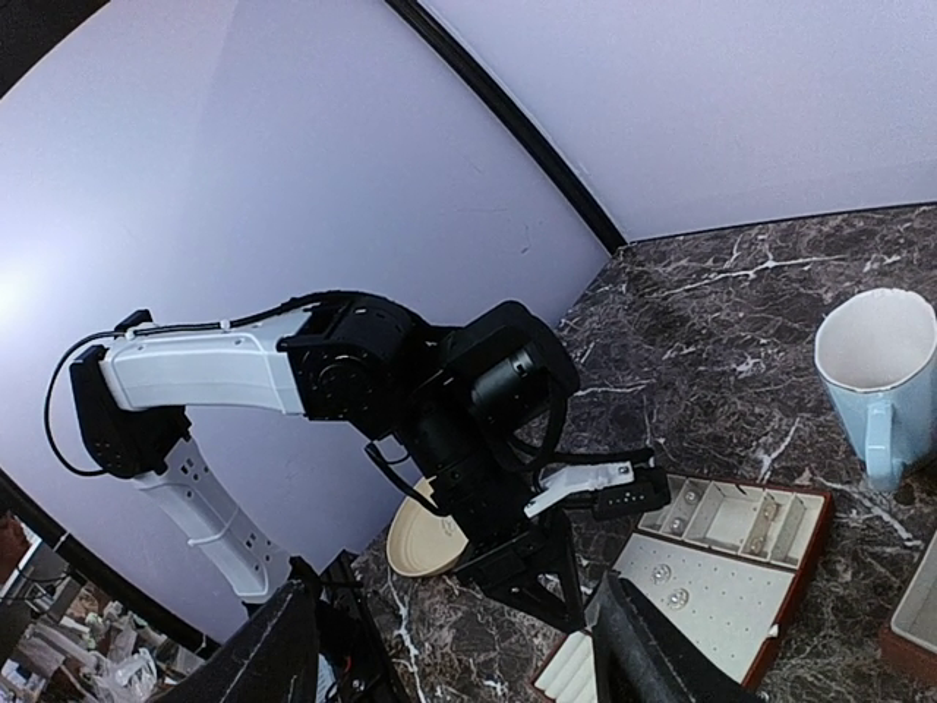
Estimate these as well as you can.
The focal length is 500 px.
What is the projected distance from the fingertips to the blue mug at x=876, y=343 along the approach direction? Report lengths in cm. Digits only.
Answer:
15.9
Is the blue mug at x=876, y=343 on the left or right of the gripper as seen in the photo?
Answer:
right
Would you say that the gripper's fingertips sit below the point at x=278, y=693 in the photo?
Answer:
no
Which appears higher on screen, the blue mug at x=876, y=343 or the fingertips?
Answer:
the blue mug at x=876, y=343
